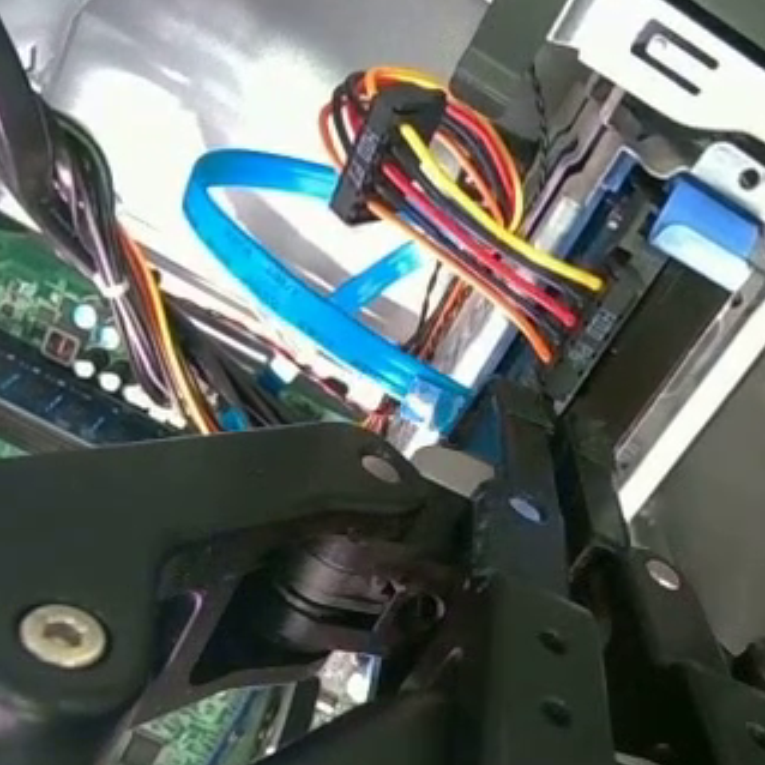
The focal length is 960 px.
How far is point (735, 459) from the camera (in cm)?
29.6
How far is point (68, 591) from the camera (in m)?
0.07
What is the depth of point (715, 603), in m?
0.26
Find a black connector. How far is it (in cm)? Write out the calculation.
Pixel: (399, 106)
Edges: (339, 215), (423, 89)
Apparent span = sqrt((423 - 339)^2 + (215 - 89)^2) = 151 px
True span ≈ 2.5 cm
Depth = focal length * true span / apparent span = 960 * 2.5 / 151 = 15.9 cm
